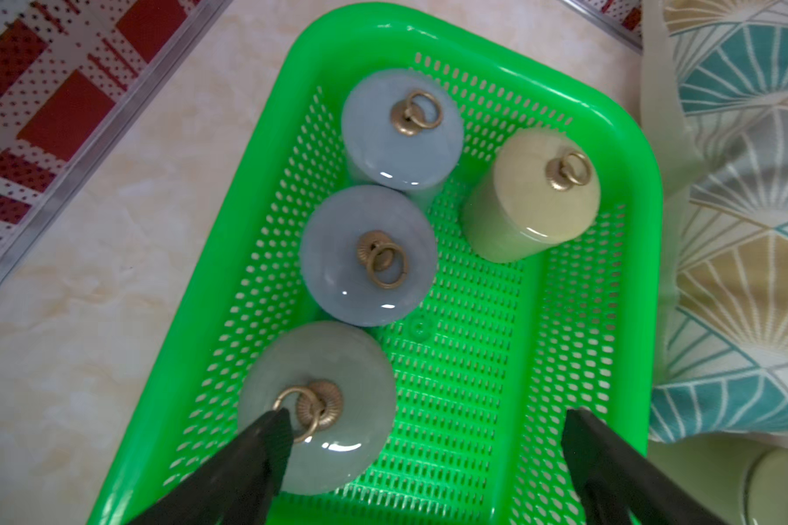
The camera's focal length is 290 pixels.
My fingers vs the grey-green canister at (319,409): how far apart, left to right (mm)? Left 49 millimetres
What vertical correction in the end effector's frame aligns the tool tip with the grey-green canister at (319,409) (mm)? Down 35 millimetres
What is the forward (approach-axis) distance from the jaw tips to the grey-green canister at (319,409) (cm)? Roughly 3.2 centimetres
